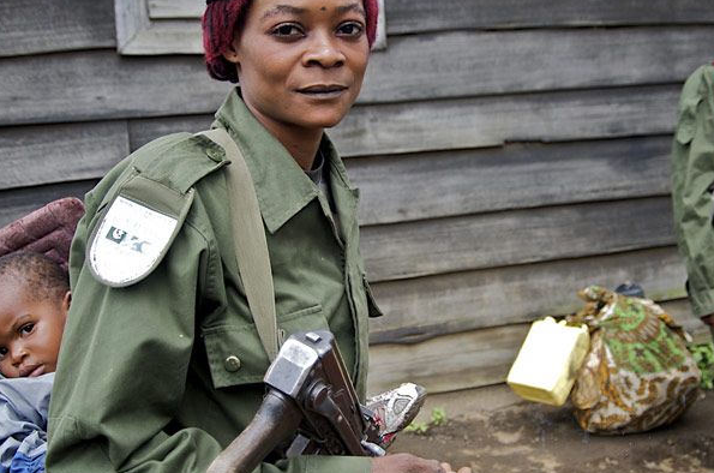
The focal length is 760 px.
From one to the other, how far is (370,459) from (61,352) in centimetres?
46

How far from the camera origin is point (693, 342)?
4771 millimetres

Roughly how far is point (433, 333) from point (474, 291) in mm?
345

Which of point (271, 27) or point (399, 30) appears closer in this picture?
point (271, 27)

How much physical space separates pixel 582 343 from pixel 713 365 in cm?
122

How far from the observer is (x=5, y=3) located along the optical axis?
3.60 meters

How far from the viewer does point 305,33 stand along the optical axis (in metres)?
1.25

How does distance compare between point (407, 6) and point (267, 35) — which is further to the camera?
point (407, 6)

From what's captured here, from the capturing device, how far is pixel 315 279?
4.20 ft

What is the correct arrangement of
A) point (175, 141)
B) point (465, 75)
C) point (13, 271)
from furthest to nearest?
point (465, 75) > point (13, 271) > point (175, 141)

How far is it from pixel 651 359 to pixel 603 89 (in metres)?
1.62

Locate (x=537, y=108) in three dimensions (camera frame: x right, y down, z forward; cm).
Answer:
(104, -73, 441)

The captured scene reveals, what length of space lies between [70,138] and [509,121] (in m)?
2.34

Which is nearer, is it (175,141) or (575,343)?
(175,141)

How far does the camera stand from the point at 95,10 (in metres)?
3.69

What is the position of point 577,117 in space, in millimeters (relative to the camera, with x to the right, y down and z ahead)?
(1292, -695, 4465)

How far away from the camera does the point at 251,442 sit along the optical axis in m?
0.97

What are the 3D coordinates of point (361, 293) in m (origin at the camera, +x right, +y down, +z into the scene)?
(0.01, 0.10, 1.39)

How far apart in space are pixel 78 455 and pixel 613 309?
11.7 feet

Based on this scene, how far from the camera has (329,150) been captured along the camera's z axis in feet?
4.94

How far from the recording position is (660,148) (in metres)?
4.63

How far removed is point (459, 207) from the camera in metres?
4.32

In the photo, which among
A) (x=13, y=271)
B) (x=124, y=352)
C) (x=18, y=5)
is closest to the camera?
(x=124, y=352)
